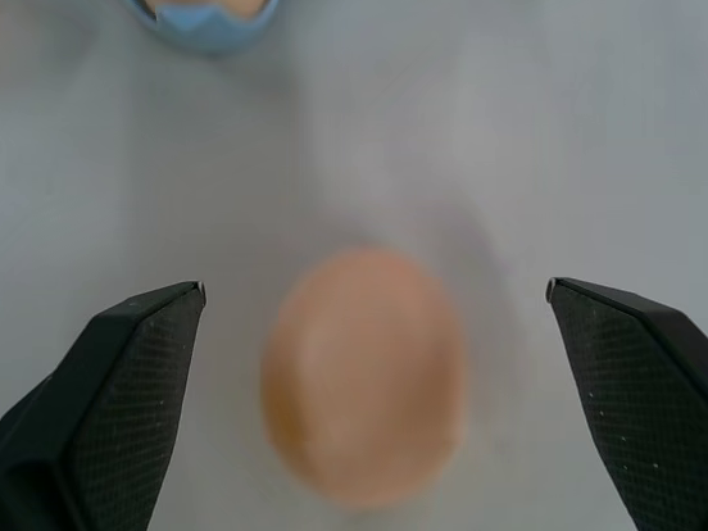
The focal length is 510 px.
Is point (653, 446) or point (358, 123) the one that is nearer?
point (653, 446)

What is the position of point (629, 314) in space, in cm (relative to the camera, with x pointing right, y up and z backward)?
(4.1, -0.7, -7.6)

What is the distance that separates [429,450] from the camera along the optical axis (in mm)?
102

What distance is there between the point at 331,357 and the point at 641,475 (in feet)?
0.20

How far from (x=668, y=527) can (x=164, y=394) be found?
7.5 cm

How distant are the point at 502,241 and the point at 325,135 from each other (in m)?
0.07

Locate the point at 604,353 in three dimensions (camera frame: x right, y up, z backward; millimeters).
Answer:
(41, -14, -83)

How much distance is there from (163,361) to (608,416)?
7.2 cm

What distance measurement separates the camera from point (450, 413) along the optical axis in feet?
0.34

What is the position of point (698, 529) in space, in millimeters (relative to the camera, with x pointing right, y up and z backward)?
(42, -32, -62)

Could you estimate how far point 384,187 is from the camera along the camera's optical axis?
0.505 feet

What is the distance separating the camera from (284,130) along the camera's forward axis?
16.3 cm

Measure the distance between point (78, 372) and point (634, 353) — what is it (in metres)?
0.08

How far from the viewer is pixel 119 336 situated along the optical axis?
0.230 ft

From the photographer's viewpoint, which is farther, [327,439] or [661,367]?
[327,439]

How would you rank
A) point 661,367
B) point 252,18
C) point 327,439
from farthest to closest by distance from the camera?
point 252,18 → point 327,439 → point 661,367

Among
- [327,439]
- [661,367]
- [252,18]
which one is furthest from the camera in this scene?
[252,18]

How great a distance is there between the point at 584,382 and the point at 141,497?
2.93 inches

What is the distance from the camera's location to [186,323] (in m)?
0.09

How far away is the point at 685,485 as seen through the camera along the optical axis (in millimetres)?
64

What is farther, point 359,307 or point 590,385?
point 359,307

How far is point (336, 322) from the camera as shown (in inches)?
4.47

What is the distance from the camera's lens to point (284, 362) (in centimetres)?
11.1
